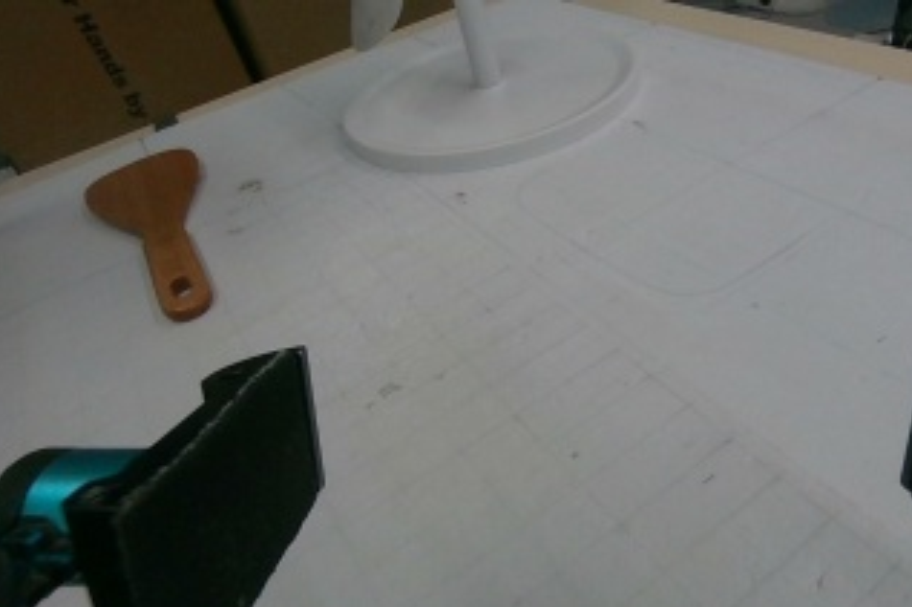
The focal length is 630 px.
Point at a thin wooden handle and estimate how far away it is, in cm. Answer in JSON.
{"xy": [176, 268], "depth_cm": 33.2}
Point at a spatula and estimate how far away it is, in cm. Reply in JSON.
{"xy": [139, 197], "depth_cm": 40.8}
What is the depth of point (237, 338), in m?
0.292
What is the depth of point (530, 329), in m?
0.262
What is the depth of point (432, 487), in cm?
21.2
